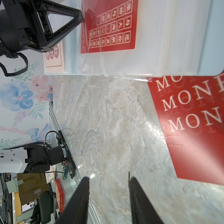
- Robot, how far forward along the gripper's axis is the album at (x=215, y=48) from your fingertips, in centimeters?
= 4.7
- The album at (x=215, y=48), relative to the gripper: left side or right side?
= right
